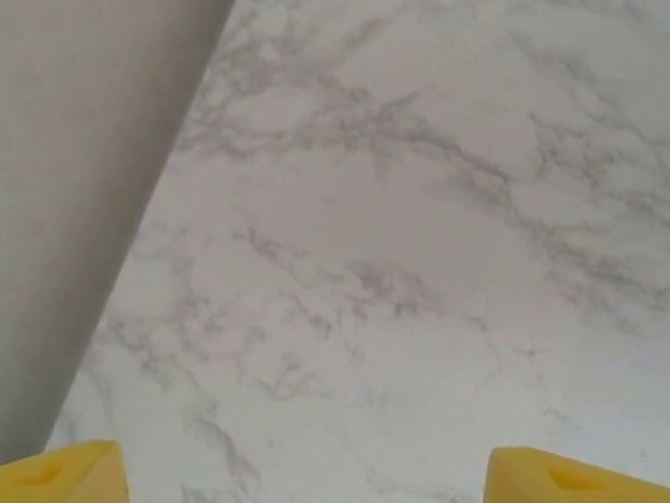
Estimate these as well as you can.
From where the camera stands, is pixel (448, 303) or pixel (52, 251) closer? Answer in a sentence. -> Pixel (448, 303) is nearer.
Based on this photo, what's the distance between pixel (593, 215) and pixel (52, 251) (cm)? Round it. Answer in a sentence. -> They're about 55cm apart.
Assess if pixel (593, 215) is at a larger distance from the camera than pixel (178, 391). Reply YES or NO. -> NO
Distance, pixel (178, 391) to pixel (423, 410) (cm)? Round it. Tell me briefly. -> Somewhere around 24cm.
How distant is pixel (16, 154) from pixel (404, 42) (cm)? Round it. Answer in a sentence. -> The distance is about 40cm.
closer one? pixel (423, 410) / pixel (404, 42)
Tell me briefly. -> Looks like pixel (423, 410).
Check: pixel (16, 154) nearer than 88cm to camera? Reply YES or NO. -> YES
